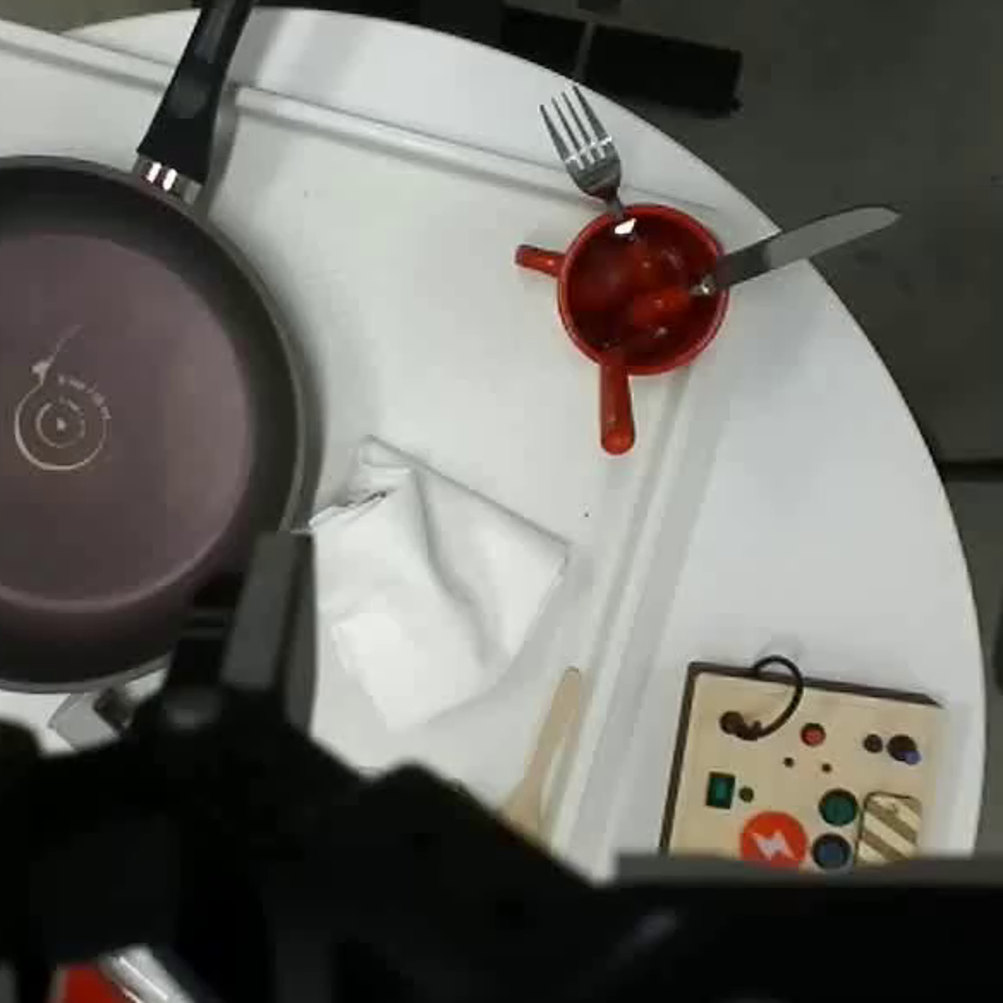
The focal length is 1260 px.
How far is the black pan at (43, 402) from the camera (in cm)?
73.2
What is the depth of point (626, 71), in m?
1.285
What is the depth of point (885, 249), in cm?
147.7
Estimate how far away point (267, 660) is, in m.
0.125
